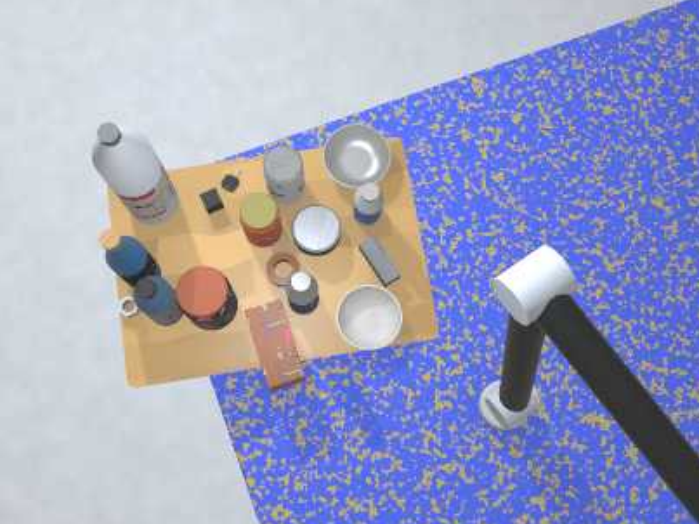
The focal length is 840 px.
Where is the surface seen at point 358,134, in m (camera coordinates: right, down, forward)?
(0.015, -0.226, 1.495)

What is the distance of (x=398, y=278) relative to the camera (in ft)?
4.72

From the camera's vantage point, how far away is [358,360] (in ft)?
4.64

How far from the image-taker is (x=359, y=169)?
148.9 cm

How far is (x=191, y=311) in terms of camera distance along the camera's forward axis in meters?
1.30

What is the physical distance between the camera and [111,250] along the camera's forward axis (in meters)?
1.22

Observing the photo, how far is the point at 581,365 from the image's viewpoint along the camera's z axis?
898 mm

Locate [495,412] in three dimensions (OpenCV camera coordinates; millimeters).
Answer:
(226, 233, 1311)

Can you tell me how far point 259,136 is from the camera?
2.41 meters

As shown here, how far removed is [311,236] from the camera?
4.679 feet

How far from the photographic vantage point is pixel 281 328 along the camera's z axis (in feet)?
4.42

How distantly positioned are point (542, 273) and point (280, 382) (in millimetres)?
567

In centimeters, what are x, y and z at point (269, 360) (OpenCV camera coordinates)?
(-12.7, 15.6, 133.5)

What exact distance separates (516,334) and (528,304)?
0.13 meters
